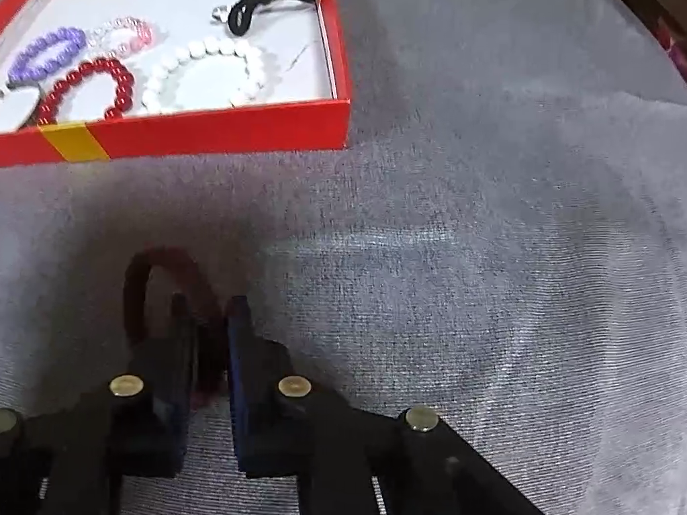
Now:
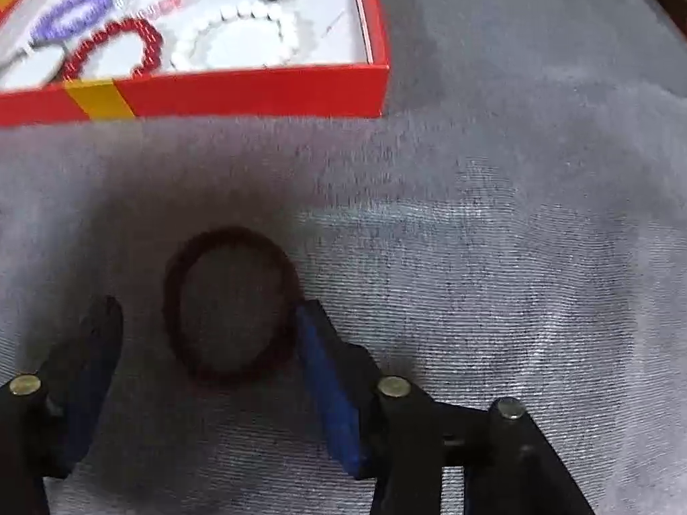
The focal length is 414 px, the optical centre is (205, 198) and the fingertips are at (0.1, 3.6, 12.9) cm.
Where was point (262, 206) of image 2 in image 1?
[232, 241]
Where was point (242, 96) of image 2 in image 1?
[210, 135]
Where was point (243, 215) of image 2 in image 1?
[213, 251]
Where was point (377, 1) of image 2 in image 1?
[339, 33]
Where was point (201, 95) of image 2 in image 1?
[170, 135]
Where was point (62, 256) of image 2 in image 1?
[42, 294]
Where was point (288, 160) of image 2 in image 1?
[256, 196]
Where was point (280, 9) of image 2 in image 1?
[246, 44]
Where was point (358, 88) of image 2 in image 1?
[321, 122]
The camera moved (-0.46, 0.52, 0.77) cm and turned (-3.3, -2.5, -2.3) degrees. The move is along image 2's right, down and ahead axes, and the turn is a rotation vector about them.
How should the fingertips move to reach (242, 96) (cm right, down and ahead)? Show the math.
Match in image 1: (210, 135)
Lens distortion: too large to triangulate
Depth ≈ 17.0 cm
Right of the camera = (x - centre x) × depth / focal length = (242 - 205) × 17.0 / 414 = 1.5 cm
Down from the camera = (y - centre y) × depth / focal length = (96 - 198) × 17.0 / 414 = -4.2 cm
From the fingertips = (right, down, depth) - fingertips = (1.5, -4.2, 17.0) - (0.1, 3.6, 12.9) = (1.4, -7.8, 4.1) cm
Between the fingers? no
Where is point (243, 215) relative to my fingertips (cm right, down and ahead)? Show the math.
Match in image 1: (213, 251)
Lens distortion: small
With the camera's turn undone = (213, 251) rotated by (3.3, 2.5, 2.3) degrees = (229, 228)
Disparity in x = 229 - 243 = -14 px
Pixels from centre = 229 - 205 = 24 px
Depth = (focal length × move right - pixels from centre × move ahead) / disparity = (414 × (-0.46) - 24 × 0.77) / (-14) = (-190.44 - 18.48) / (-14) = -208.92 / (-14) = 14.9 cm
Right of the camera = (x - centre x) × depth / focal length = (243 - 205) × 14.9 / 414 = 1.4 cm
Down from the camera = (y - centre y) × depth / focal length = (215 - 198) × 14.9 / 414 = 0.6 cm
From the fingertips = (right, down, depth) - fingertips = (1.4, 0.6, 14.9) - (0.1, 3.6, 12.9) = (1.3, -3.0, 2.0) cm
Between the fingers? no
